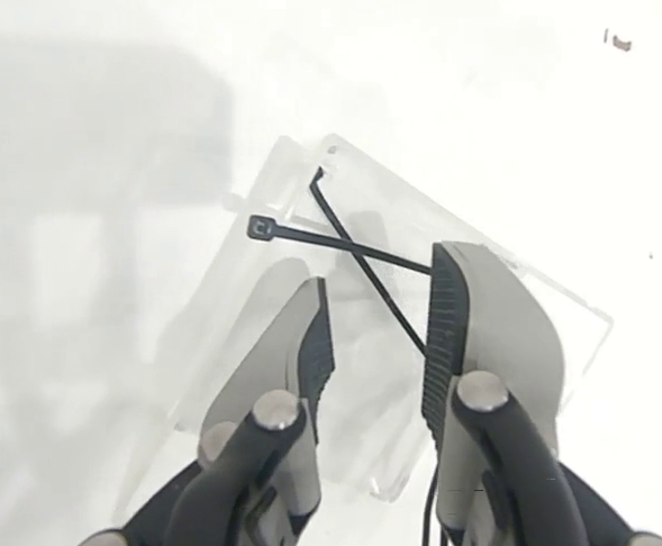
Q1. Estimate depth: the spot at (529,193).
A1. 161 millimetres

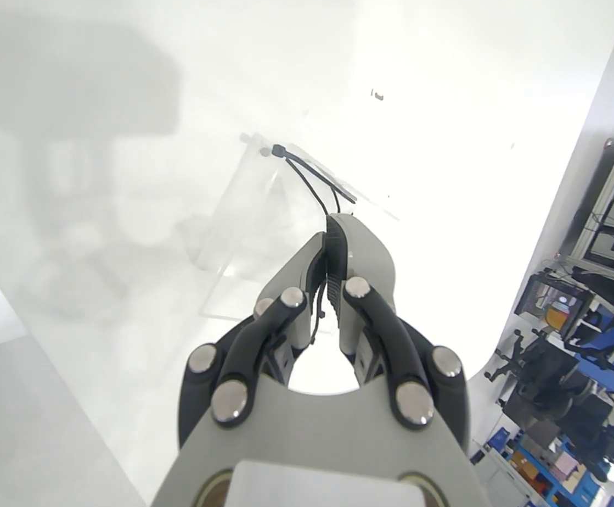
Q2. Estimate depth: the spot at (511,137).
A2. 237 millimetres

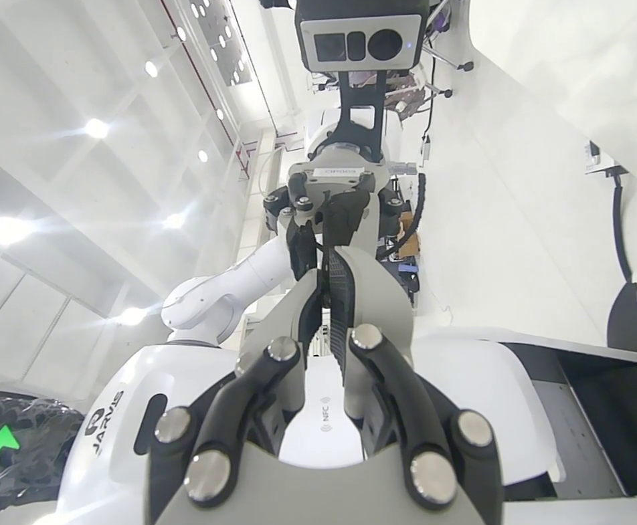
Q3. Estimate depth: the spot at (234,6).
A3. 5696 millimetres

